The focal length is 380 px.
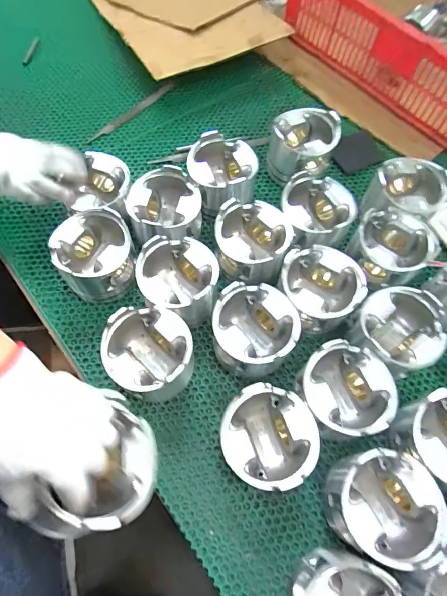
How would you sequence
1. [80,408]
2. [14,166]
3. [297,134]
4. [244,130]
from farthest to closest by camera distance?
[244,130], [297,134], [14,166], [80,408]

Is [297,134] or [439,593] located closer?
[439,593]

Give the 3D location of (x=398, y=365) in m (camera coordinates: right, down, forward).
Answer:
(0.225, 0.086, 0.490)

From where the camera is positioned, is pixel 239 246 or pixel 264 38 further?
pixel 264 38

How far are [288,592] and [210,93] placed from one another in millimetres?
832

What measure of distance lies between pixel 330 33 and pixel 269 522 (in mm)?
886

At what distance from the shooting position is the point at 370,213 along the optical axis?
0.568 metres

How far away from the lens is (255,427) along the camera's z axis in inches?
19.60

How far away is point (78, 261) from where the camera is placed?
1.897 ft

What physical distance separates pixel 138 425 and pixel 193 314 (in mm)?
192

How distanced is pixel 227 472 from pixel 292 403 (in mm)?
138

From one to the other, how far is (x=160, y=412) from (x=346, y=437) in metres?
0.256

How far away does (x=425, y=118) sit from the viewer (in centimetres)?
72.9

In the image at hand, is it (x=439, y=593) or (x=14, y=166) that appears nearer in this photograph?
(x=439, y=593)

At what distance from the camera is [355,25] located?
734 mm

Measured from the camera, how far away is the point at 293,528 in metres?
0.477

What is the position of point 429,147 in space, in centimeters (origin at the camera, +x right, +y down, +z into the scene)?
(39.7, -29.0, 73.5)

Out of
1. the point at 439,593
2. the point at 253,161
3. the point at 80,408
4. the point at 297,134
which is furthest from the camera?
the point at 297,134

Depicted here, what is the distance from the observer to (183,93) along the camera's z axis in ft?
2.538

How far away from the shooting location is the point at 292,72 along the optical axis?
33.04 inches

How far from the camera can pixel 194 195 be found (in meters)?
0.605

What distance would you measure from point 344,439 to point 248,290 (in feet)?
0.783

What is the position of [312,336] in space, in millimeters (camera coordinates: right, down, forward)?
(135, 58, 575)
